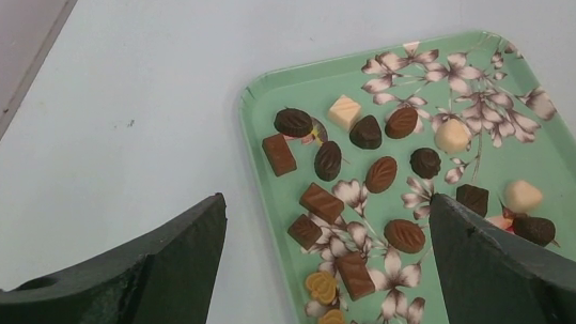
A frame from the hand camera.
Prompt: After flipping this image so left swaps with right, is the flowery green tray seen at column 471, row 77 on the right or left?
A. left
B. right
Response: A

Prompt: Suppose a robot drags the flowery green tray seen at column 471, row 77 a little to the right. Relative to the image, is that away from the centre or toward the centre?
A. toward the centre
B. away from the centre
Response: B

